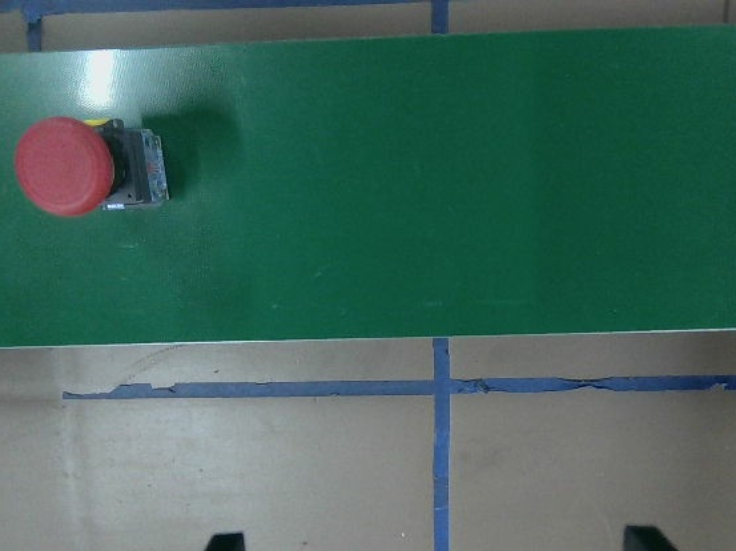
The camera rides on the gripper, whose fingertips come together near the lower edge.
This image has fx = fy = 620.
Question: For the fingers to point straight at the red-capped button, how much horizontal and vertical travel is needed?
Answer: left: 143 mm, up: 115 mm

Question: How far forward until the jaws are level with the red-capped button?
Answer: 101 mm

